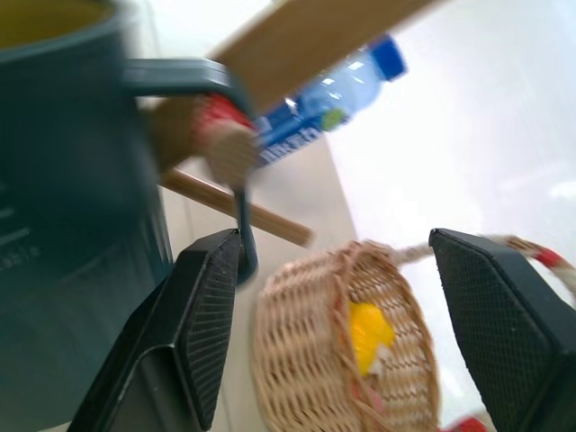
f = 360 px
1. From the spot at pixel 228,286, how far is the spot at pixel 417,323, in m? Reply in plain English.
A straight line from the spot at pixel 228,286 to the spot at pixel 417,323 would be 0.31 m long.
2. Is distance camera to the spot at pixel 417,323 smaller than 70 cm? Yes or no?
Yes.
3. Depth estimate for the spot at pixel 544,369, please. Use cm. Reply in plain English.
The distance between the lens and the spot at pixel 544,369 is 6 cm.
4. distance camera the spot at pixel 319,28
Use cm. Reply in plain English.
The spot at pixel 319,28 is at a depth of 9 cm.
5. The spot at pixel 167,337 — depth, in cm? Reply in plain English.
From the lens, the spot at pixel 167,337 is about 6 cm away.
